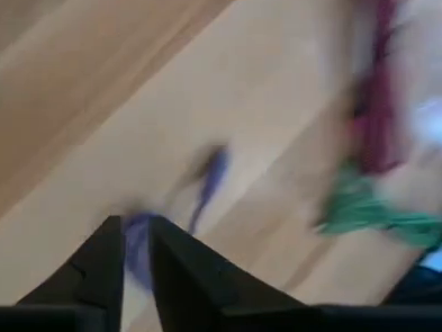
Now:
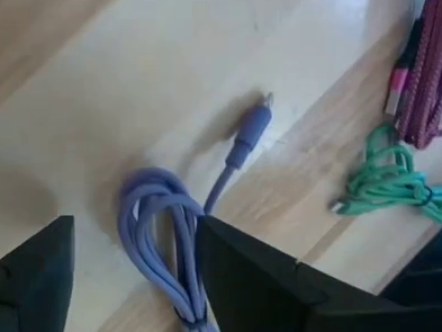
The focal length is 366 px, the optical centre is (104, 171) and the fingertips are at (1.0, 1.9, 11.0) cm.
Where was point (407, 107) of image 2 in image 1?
[370, 146]
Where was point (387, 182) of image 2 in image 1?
[360, 207]
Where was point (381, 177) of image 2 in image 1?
[355, 203]
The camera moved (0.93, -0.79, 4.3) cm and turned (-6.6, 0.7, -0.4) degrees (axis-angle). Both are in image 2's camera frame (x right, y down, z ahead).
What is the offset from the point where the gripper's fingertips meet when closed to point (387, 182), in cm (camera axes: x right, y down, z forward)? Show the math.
In image 1: (360, 207)
Lens distortion: small
Corrected for the turn = (360, 207) rotated by (6.6, -0.7, 0.4) degrees = (352, 166)
Parallax in x = 352 - 387 = -35 px
Pixels from centre = 352 - 104 = 248 px
Depth = (focal length · move right - pixels from centre · move ahead) / parallax = (366 · 0.93 - 248 · 4.3) / (-35) = (340.38 - 1066.4) / (-35) = -726.02 / (-35) = 20.7 cm
Right of the camera ≈ 16.2 cm
Down from the camera ≈ 0.7 cm
From the fingertips = (right, down, depth) - fingertips = (16.2, 0.7, 20.7) - (1.0, 1.9, 11.0) = (15.2, -1.2, 9.7) cm
Would the fingertips close on that exact spot? no
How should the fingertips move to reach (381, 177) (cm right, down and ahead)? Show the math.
In image 1: (355, 203)
Lens distortion: small
Corrected for the turn = (355, 203) rotated by (6.6, -0.7, 0.4) degrees = (347, 162)
Parallax in x = 347 - 381 = -34 px
Pixels from centre = 347 - 104 = 243 px
Depth = (focal length · move right - pixels from centre · move ahead) / parallax = (366 · 0.93 - 243 · 4.3) / (-34) = (340.38 - 1044.9) / (-34) = -704.52 / (-34) = 20.7 cm
Right of the camera ≈ 15.9 cm
Down from the camera ≈ 0.3 cm
From the fingertips = (right, down, depth) - fingertips = (15.9, 0.3, 20.7) - (1.0, 1.9, 11.0) = (14.9, -1.6, 9.7) cm
Would the fingertips close on that exact spot? no
